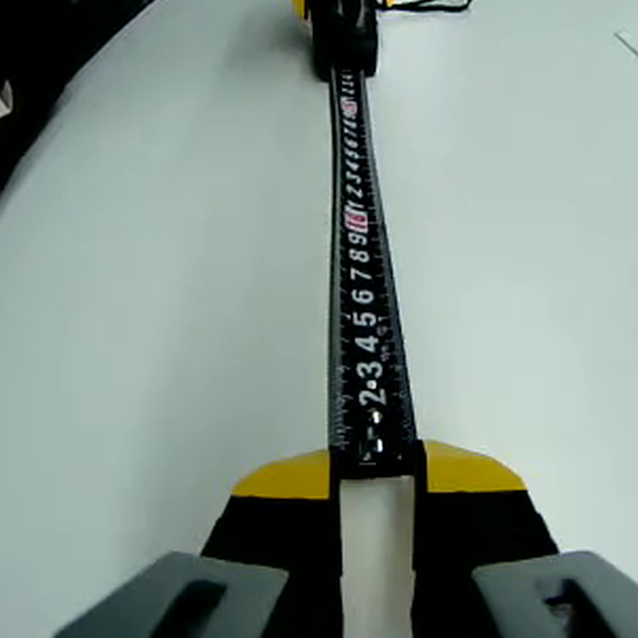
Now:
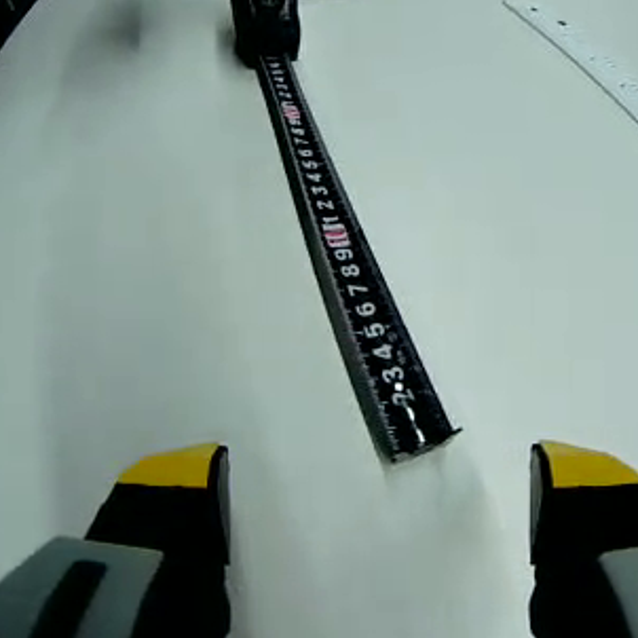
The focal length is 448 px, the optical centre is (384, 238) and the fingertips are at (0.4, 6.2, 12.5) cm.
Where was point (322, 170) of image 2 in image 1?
[362, 161]
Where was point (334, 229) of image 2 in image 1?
[356, 215]
